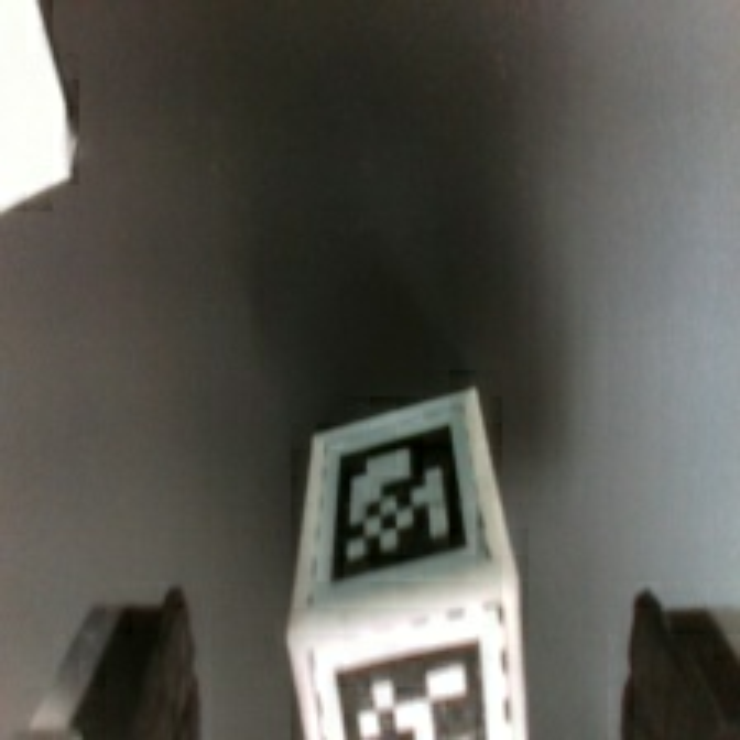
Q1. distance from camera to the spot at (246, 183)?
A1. 9 cm.

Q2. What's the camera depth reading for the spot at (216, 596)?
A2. 10 cm.

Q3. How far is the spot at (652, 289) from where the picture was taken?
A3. 9 cm.

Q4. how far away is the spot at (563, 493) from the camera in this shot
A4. 10 cm.

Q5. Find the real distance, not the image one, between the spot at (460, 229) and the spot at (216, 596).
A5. 6 cm.

